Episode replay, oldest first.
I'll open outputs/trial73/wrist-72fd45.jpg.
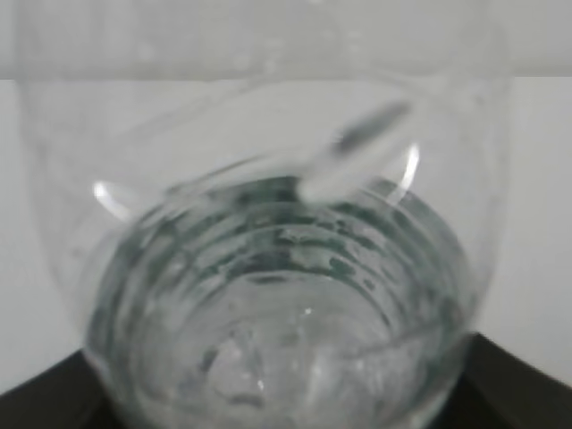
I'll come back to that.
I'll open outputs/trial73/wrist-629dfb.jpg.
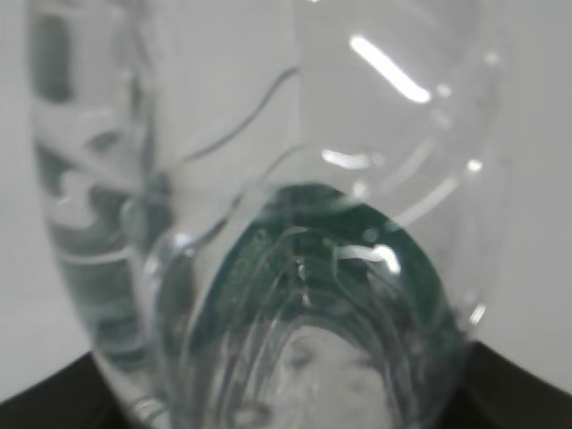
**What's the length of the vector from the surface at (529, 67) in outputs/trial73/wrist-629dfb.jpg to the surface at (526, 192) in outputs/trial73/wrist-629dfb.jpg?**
3.9 inches

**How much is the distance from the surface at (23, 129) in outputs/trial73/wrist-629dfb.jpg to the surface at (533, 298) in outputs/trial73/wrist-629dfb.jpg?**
14.8 inches

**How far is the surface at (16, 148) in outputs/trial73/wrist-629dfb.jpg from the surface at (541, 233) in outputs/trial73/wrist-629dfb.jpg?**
14.6 inches

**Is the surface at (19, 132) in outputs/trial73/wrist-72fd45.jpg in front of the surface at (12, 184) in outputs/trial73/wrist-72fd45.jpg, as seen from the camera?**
nope

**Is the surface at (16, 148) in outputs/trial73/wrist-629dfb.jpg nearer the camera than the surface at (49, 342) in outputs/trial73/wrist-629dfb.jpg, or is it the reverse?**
the surface at (16, 148) in outputs/trial73/wrist-629dfb.jpg

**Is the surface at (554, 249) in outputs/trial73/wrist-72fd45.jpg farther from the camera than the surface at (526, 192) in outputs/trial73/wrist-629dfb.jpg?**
nope

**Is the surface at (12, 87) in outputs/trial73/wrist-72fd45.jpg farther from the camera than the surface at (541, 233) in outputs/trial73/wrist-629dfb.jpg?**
yep

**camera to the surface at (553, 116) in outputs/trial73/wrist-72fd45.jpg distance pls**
10.6 inches

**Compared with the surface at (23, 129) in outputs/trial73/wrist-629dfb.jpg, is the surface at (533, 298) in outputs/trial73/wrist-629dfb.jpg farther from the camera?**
yep

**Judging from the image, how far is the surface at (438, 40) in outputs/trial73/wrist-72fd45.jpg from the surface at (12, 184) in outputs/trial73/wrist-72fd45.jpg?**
12.4 inches

